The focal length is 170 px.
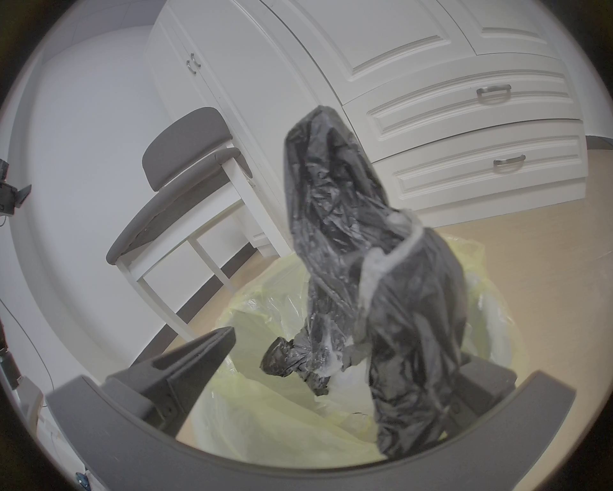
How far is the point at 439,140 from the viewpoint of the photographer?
0.30 meters

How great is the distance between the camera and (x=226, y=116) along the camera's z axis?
52.4 centimetres

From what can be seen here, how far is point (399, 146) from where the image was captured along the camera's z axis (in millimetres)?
367

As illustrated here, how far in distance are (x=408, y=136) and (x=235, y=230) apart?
3.720 feet

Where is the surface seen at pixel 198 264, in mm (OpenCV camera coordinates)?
(-670, 114, 920)

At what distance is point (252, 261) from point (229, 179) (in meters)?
0.90

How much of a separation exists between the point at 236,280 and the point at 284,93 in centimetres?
96.5

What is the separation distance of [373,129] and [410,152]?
0.384 ft

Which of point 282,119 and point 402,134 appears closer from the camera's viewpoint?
point 402,134

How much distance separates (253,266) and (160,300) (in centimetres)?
70.3

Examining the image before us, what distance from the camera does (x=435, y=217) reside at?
1.429 ft

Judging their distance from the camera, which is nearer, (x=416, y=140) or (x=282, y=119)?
(x=416, y=140)

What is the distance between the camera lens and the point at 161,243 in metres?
0.26

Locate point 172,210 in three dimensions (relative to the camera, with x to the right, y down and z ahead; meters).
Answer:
(-0.239, -0.064, 0.243)

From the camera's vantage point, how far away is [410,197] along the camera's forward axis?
43.6cm

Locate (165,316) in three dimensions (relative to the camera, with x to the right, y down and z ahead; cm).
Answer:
(-33.5, 16.8, 30.1)

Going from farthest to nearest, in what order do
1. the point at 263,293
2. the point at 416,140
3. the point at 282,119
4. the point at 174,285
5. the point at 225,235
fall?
the point at 225,235 → the point at 174,285 → the point at 282,119 → the point at 416,140 → the point at 263,293

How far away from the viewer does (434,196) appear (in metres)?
0.40

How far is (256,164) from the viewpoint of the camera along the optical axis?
2.031 ft

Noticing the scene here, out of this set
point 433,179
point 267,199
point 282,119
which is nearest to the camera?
point 433,179

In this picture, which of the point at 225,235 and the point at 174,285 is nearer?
the point at 174,285

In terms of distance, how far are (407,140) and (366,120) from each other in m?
0.12

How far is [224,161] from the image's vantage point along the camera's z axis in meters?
0.24
